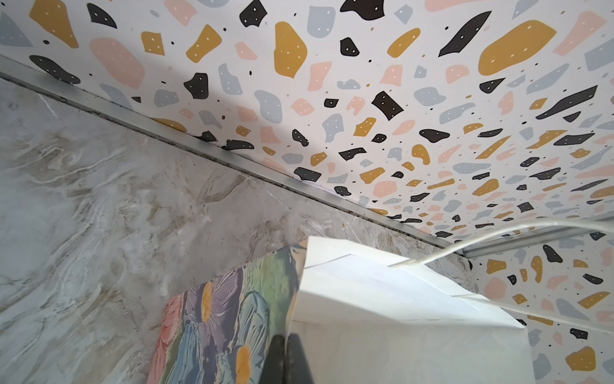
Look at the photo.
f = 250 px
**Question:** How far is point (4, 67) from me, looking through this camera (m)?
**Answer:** The depth is 0.274 meters.

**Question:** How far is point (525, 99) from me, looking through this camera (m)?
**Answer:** The depth is 0.380 meters.

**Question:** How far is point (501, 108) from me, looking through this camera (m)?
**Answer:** The depth is 0.393 meters.

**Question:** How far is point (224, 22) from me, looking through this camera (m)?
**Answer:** The depth is 0.271 meters.

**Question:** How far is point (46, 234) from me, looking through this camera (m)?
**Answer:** The depth is 0.237 meters.

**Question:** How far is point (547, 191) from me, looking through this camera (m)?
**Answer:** The depth is 0.581 meters.

